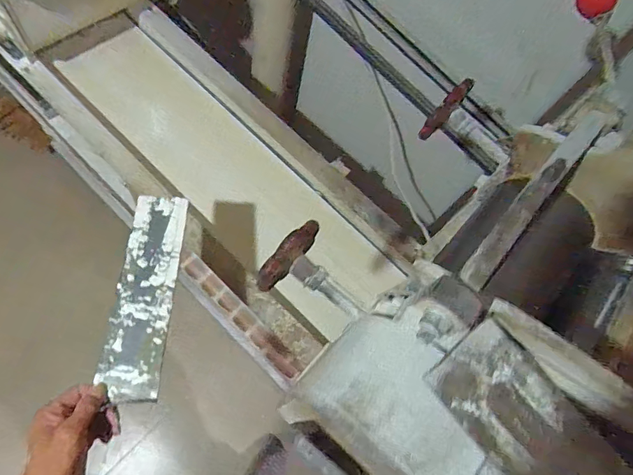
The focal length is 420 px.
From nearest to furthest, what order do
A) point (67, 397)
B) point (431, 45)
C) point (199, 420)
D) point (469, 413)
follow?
point (469, 413) → point (67, 397) → point (431, 45) → point (199, 420)

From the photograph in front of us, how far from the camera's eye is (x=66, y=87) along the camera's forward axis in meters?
0.91

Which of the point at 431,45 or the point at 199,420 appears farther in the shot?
the point at 199,420

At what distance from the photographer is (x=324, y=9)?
3.324ft

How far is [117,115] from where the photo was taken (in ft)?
3.23

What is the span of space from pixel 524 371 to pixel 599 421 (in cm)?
6.4

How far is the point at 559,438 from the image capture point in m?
0.31

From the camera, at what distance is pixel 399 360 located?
318 millimetres

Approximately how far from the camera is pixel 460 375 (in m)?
0.31

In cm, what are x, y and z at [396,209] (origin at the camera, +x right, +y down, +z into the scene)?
(19.7, -7.0, 103.2)

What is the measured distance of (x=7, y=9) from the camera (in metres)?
0.79

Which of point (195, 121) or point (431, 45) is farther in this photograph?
point (195, 121)

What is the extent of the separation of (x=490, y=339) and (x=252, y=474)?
1170 millimetres

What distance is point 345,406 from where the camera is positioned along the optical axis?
1.027ft

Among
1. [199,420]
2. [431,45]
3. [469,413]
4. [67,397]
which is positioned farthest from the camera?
[199,420]

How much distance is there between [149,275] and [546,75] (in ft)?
2.49

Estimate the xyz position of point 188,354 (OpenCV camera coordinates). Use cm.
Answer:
(-41.9, 38.3, 136.9)

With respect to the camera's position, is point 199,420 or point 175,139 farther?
point 199,420

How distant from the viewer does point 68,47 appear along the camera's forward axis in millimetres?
928

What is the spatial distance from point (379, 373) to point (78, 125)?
83.0 centimetres

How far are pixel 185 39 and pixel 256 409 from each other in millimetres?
1075

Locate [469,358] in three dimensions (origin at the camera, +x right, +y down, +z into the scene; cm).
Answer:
(11.5, 9.2, 31.6)

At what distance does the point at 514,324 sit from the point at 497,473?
109 millimetres
